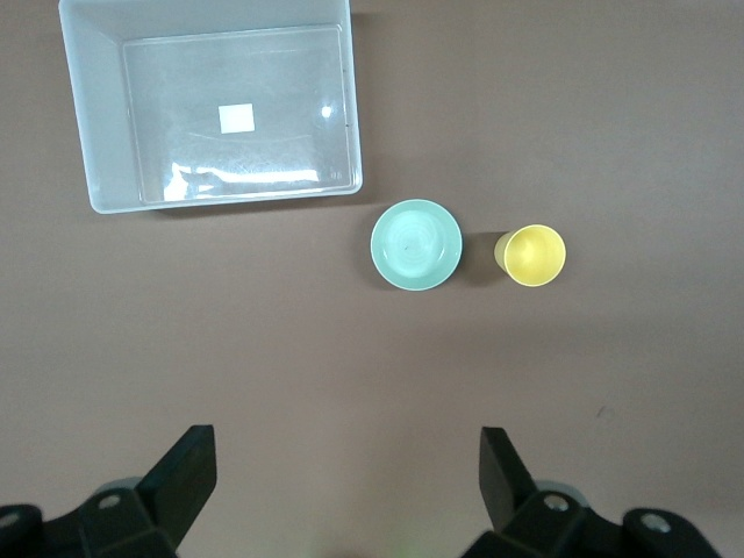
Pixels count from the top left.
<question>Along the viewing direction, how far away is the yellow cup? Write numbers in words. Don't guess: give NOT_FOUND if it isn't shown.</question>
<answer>sixty-two centimetres</answer>
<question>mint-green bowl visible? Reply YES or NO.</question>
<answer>YES</answer>
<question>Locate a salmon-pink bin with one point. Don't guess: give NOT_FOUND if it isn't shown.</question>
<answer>NOT_FOUND</answer>
